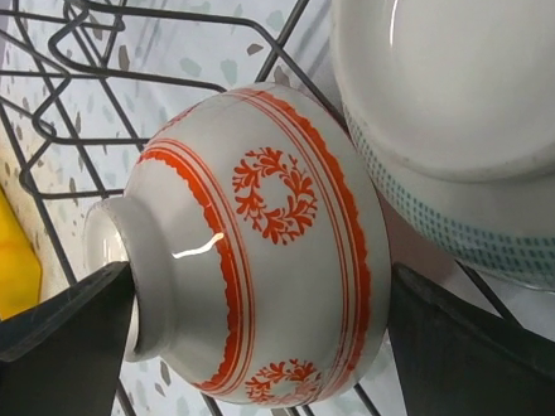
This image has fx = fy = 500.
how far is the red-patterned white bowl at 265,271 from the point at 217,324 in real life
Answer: 1.8cm
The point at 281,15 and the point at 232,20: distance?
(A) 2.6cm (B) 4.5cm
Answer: A
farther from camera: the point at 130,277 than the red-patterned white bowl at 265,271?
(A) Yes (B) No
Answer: A
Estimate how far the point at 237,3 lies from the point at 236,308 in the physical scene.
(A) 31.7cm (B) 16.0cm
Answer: B
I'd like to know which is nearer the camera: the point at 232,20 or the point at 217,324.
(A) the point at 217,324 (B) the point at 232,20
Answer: A
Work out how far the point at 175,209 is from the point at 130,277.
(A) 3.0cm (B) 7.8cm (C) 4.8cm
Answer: A
